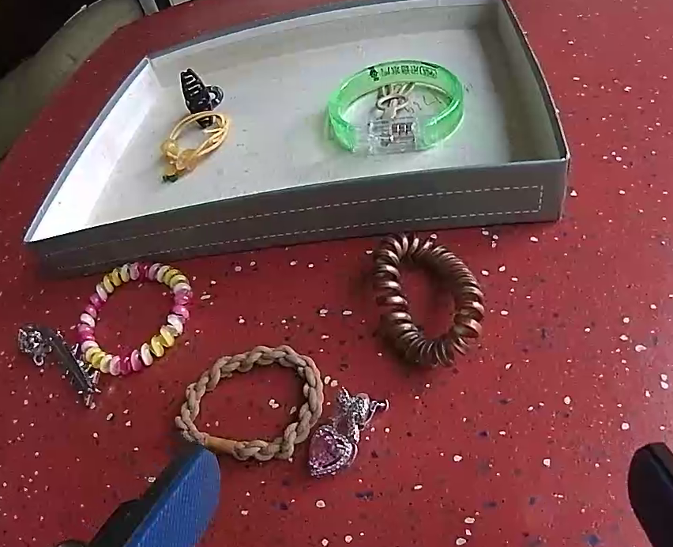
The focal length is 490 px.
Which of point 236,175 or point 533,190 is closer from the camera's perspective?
point 533,190

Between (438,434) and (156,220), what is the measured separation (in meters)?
0.158

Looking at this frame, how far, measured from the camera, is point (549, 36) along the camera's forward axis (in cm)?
30.4

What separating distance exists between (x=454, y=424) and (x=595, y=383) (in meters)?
0.054

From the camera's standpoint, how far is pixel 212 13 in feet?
1.640

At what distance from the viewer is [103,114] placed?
32.0 cm

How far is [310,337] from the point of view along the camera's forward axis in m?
0.198

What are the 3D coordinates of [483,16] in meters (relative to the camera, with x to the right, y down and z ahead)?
(0.100, -0.193, 0.313)

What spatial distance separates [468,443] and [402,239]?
83 mm

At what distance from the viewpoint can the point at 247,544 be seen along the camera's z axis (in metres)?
0.152

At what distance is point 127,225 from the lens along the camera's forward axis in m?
0.223

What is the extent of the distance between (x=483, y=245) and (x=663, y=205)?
0.304 ft

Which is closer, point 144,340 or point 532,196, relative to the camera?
point 532,196

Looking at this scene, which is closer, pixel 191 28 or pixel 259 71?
pixel 259 71

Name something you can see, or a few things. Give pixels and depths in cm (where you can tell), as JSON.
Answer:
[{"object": "green bangle", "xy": [396, 108]}, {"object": "pink-yellow coil band", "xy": [135, 316]}, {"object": "grey tray", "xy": [309, 226], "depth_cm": 21.8}, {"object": "yellow tie", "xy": [195, 138]}, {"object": "braided bracelet", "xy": [249, 404]}, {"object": "round red table", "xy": [672, 245], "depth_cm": 17.7}]

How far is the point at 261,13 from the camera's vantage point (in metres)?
0.451

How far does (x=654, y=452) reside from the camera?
81 millimetres

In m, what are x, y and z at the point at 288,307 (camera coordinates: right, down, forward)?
(-0.021, 0.015, 0.210)
